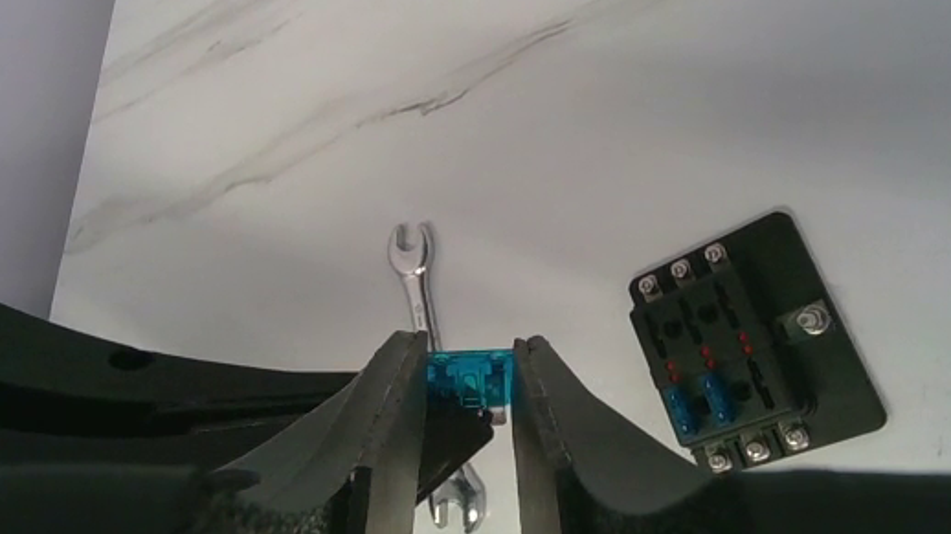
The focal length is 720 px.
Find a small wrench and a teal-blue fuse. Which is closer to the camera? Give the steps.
Small wrench: pixel (419, 268), depth ≈ 37.9 cm
Teal-blue fuse: pixel (474, 377), depth ≈ 15.0 cm
Compare the depths: 15.0 < 37.9
Answer: teal-blue fuse
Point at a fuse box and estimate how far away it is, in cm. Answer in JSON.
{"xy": [753, 333], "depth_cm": 25.9}
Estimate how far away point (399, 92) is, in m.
0.40
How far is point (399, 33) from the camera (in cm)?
40.5
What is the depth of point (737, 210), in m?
0.28
